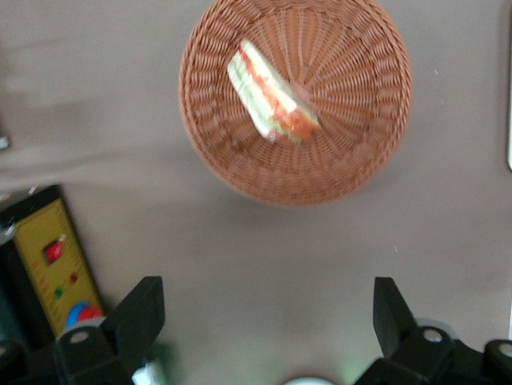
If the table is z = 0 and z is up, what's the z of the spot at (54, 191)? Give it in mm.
Relative to the table, the height of the spot at (54, 191) is 16 mm.

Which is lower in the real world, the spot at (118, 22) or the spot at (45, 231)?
The one that's lower is the spot at (118, 22).

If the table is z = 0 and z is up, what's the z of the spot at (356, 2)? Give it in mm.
The spot at (356, 2) is 55 mm above the table.

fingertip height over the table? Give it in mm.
The tool tip's height over the table is 369 mm.

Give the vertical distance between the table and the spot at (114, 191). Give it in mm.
Relative to the table, the height of the spot at (114, 191) is 0 mm.

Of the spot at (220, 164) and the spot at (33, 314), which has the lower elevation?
Of the spot at (220, 164) and the spot at (33, 314), the spot at (220, 164) is lower.

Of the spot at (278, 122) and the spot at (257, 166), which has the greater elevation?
The one that's higher is the spot at (278, 122).

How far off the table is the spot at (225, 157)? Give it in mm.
Measured up from the table, the spot at (225, 157) is at 35 mm.

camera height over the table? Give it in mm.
The camera is 511 mm above the table.

